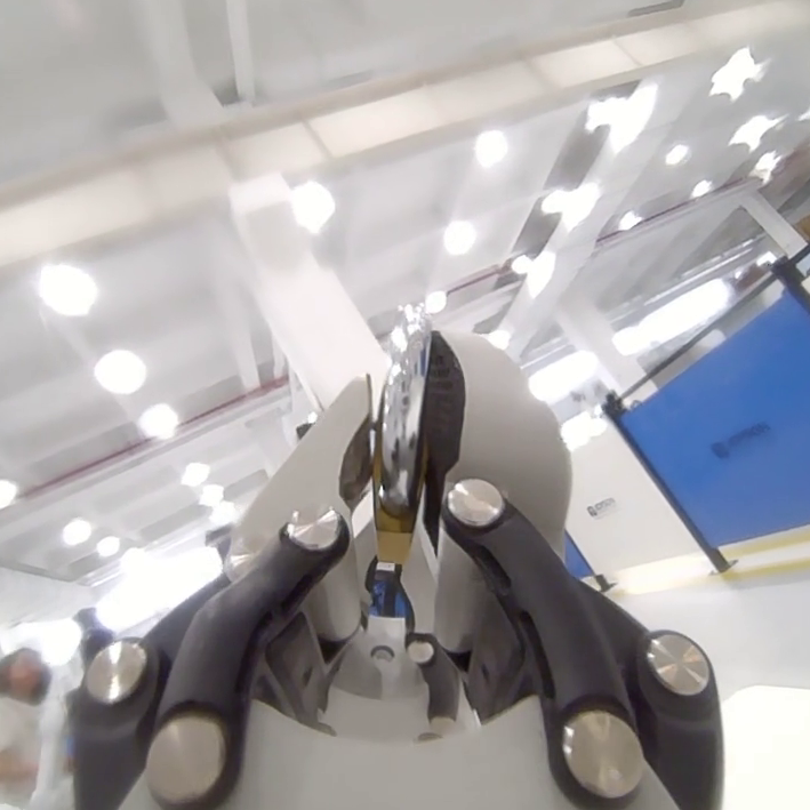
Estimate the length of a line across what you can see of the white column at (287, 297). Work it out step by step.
Physical size ≈ 48.1 cm
Edges: (261, 313), (332, 273)
Apparent size = √((332 − 261)² + (313 − 273)²) = 81 px
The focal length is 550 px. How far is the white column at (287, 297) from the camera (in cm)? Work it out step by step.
Depth = focal length × physical size / apparent size = 550 × 48.1 / 81 = 326.6 cm
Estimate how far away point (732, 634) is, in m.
2.41
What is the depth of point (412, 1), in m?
3.69
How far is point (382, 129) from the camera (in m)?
3.67
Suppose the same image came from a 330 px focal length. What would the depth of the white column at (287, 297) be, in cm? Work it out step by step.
Depth = focal length × physical size / apparent size = 330 × 48.1 / 81 = 196.0 cm
